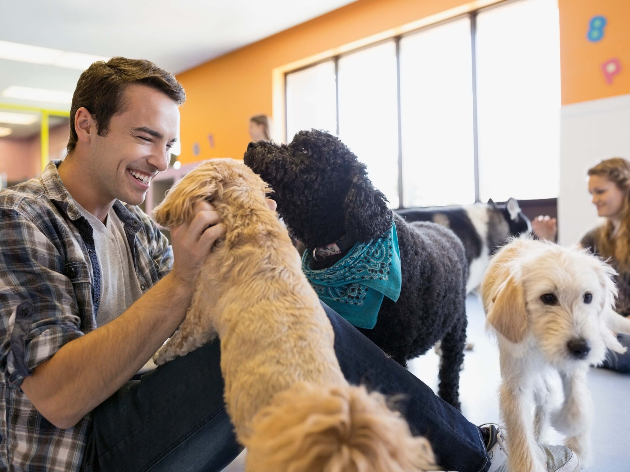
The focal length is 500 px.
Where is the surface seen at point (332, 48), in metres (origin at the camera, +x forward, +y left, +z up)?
(6.55, -0.23, 2.43)

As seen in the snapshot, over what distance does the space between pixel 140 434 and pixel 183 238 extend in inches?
16.4

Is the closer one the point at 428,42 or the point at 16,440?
the point at 16,440

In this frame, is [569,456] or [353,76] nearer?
[569,456]

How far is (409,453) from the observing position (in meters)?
0.71

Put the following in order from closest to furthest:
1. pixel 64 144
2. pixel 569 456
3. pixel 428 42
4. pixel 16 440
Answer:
pixel 16 440
pixel 569 456
pixel 428 42
pixel 64 144

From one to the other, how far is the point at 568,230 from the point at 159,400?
361 centimetres

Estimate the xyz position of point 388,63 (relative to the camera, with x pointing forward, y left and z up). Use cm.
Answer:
(629, -91, 214)

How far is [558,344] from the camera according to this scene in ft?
4.19

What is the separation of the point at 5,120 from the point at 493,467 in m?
11.6

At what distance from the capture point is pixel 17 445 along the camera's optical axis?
101cm

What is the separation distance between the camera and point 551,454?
56.7 inches

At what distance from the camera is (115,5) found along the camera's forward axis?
6.02m

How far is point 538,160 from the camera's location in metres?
4.99

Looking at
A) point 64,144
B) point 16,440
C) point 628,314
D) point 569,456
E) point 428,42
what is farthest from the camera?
point 64,144

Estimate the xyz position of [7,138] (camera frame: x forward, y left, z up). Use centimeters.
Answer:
(1048, 645, 204)

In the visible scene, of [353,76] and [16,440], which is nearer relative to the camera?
[16,440]

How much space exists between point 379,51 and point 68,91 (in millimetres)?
6285

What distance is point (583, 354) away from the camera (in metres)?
1.27

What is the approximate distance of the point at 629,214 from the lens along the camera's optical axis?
2664mm

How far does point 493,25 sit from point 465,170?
4.97 ft

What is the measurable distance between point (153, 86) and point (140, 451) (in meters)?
0.92

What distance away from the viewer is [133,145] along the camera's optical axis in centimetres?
132
